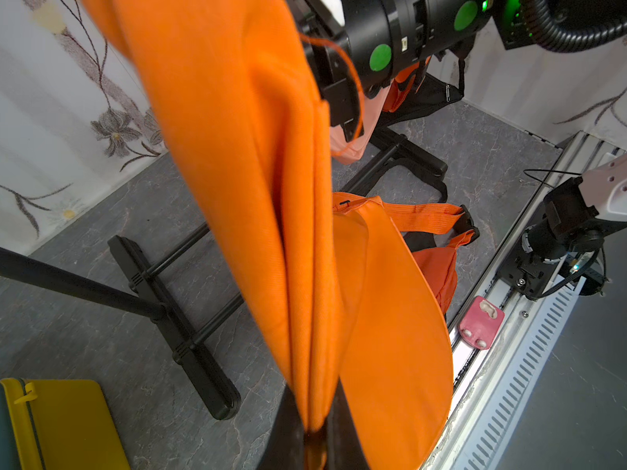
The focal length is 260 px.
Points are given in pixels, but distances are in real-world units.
[INFO] est. distance the spot at (80, 131) to the spot at (8, 349): 40.1 cm
[INFO] depth offset the spot at (135, 356) relative to the spot at (327, 401): 37.6 cm
[INFO] measured depth of the spot at (80, 131): 54.4 cm
[INFO] farther object (the spot at (461, 126) | the spot at (8, 349)): The spot at (461, 126)
